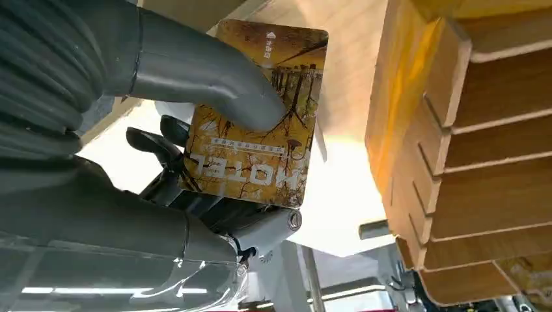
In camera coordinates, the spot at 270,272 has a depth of 57.5 in.
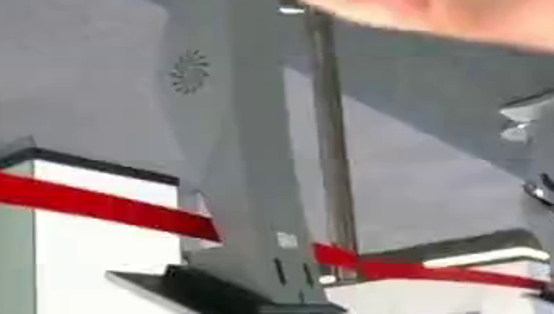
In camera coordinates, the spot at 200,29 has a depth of 55.6 in.
